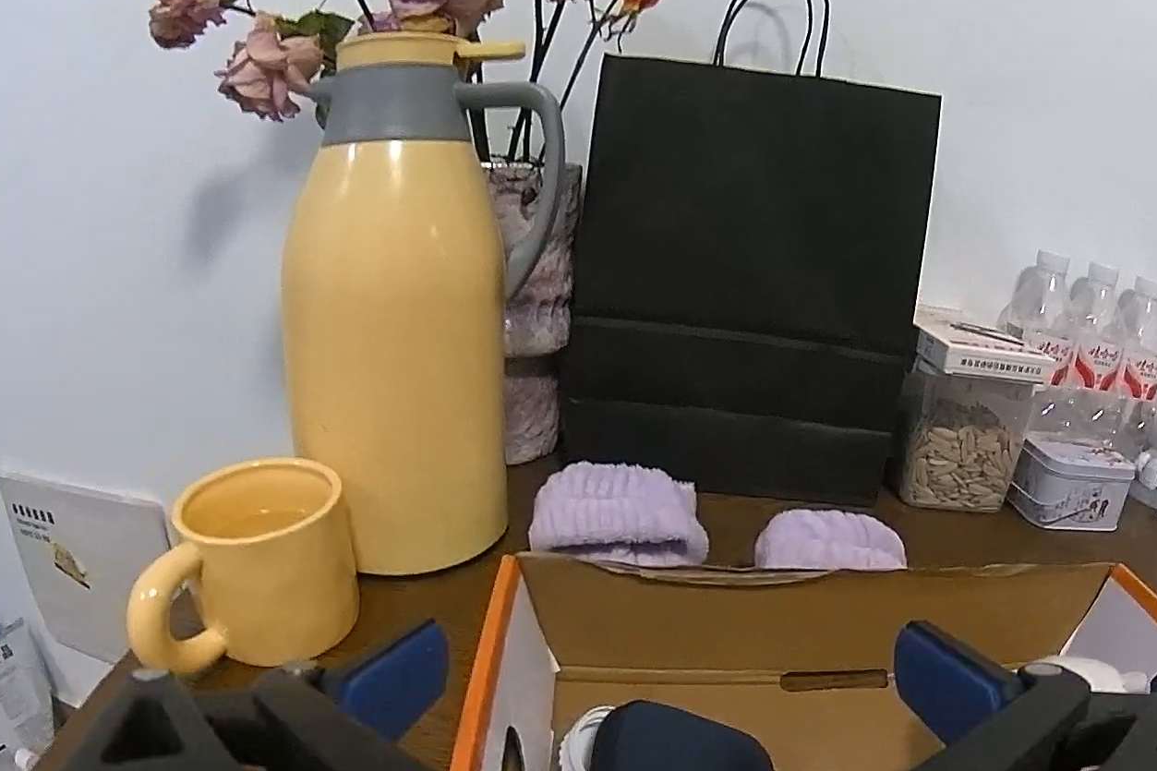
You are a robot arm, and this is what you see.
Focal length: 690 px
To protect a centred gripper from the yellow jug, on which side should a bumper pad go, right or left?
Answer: left
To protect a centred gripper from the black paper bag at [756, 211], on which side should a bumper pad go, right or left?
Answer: right
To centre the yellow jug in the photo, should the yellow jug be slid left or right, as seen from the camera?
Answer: right
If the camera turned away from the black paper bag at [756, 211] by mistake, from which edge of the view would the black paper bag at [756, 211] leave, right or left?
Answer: right
